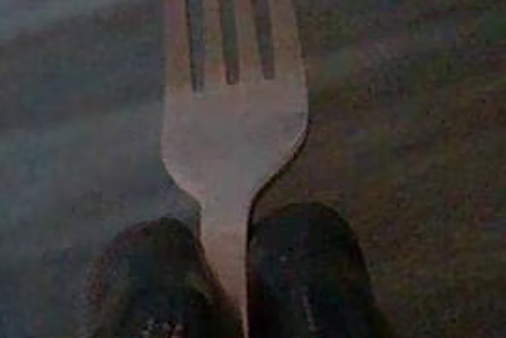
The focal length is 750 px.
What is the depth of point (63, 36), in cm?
21.2
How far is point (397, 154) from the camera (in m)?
0.137
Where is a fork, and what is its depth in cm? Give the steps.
Pixel: (231, 126)
Edges: (163, 158), (292, 157)
Size in pixels = √((292 - 163)² + (158 - 157)²) = 129 px
Real size ≈ 2.1 cm
Distance from the camera = focal length × real size / size in pixels = 750 × 2.1 / 129 = 12.2 cm
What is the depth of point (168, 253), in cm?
8.5
